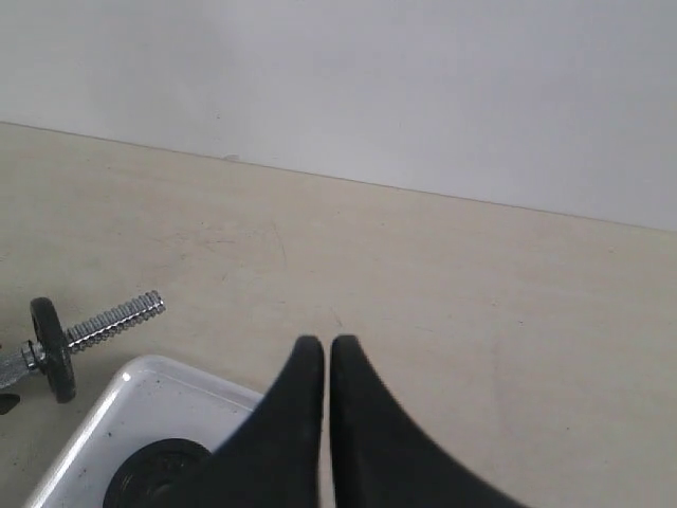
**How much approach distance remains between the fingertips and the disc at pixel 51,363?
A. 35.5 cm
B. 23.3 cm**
B

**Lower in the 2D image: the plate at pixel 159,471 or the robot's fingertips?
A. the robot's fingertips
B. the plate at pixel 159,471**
B

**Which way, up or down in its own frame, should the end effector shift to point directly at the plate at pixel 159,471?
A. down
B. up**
A

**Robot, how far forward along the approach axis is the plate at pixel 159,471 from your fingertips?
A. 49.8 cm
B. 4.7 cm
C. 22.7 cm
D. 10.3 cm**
C

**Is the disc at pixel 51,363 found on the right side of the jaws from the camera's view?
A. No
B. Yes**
A

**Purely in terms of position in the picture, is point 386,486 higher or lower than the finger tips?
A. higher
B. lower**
B

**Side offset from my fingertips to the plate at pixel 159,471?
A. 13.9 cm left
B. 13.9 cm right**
A

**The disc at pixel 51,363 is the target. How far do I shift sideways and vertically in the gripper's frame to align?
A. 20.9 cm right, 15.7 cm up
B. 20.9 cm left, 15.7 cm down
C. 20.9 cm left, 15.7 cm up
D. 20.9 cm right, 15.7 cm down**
B

